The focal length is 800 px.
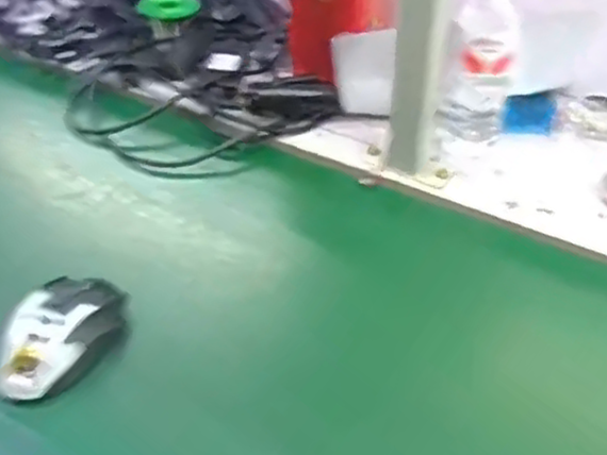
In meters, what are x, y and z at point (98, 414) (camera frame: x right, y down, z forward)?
(-0.202, 0.185, 0.841)

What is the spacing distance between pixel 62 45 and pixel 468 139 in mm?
542

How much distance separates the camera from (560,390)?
98.9 cm

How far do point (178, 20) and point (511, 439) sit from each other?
67.6 centimetres

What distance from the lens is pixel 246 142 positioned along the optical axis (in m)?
0.866

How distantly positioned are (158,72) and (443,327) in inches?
18.94

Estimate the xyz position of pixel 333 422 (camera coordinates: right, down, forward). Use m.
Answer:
(0.041, 0.251, 1.053)

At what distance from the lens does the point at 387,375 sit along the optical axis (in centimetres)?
104.2

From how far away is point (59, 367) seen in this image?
622 mm

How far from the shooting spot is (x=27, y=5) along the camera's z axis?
3.770 feet

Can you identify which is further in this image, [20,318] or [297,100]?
[297,100]

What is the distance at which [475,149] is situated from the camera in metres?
0.885

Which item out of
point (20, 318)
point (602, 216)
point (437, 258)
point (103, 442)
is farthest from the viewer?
point (437, 258)

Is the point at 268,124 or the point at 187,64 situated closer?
the point at 268,124

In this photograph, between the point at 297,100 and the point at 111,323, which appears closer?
the point at 111,323

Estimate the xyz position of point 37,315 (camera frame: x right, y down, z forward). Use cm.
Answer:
(-20.0, 6.5, 64.0)

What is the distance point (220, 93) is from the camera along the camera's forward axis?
0.921 meters

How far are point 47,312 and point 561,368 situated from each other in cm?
62.9

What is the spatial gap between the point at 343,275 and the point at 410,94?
0.970ft

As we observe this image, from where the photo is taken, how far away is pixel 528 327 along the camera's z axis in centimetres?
98.6

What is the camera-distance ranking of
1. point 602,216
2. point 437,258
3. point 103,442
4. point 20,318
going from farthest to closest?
point 437,258 > point 103,442 > point 602,216 > point 20,318

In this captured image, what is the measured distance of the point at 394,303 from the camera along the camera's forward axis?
1.009m

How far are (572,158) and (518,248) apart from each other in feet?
0.517
